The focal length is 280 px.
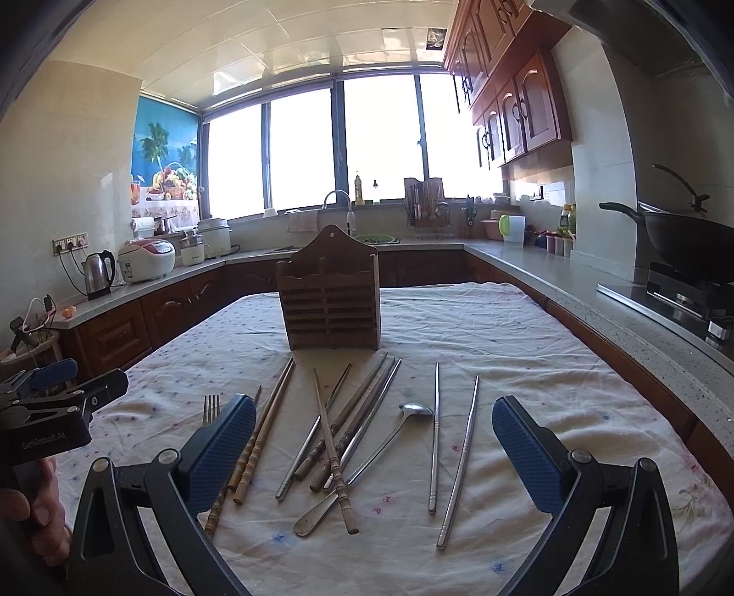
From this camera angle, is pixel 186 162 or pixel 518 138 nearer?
pixel 518 138

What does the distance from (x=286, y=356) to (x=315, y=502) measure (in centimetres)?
26.1

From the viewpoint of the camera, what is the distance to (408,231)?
1.902 m

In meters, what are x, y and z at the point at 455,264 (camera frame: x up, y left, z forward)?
(0.267, -0.438, 1.449)

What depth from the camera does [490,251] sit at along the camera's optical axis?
105.7 centimetres

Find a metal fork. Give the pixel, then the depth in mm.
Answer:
(211, 405), 279 mm

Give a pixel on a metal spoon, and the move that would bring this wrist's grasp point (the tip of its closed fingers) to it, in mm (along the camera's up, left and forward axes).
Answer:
(367, 467), offset (-87, 6, 76)

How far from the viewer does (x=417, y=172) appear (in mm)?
1979

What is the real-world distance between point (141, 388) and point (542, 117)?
56.39 inches

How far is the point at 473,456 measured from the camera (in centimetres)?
20.4

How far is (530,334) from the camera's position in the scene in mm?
419

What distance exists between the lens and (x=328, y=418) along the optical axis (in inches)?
10.57

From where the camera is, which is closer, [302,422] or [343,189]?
[302,422]

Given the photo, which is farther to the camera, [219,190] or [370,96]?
[219,190]

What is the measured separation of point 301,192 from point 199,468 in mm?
2385

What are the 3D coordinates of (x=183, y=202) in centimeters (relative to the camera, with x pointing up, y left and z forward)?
(96.0, 162.5, 188.4)

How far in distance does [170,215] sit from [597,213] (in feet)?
8.633

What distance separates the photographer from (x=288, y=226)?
2014 millimetres

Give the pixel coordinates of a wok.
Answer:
(683, 242)

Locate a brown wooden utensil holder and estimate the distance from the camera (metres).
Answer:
[330,298], 0.402 metres

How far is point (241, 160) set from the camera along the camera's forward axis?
205.3 centimetres
